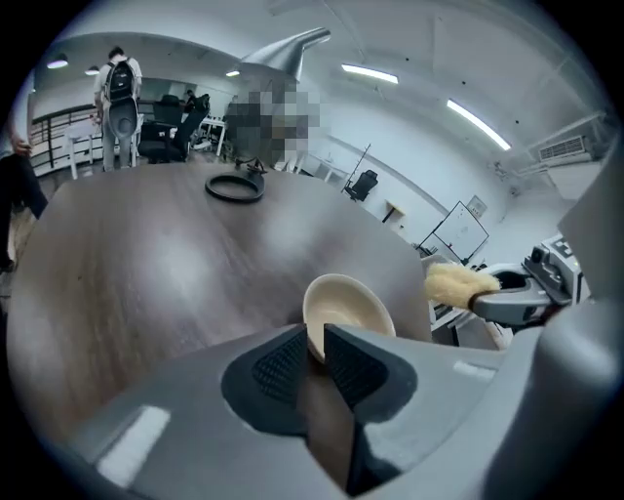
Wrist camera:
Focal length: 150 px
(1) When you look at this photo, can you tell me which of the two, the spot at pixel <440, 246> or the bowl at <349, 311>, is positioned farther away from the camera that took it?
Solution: The spot at pixel <440, 246>
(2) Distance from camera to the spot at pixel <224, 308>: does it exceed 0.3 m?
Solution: Nope
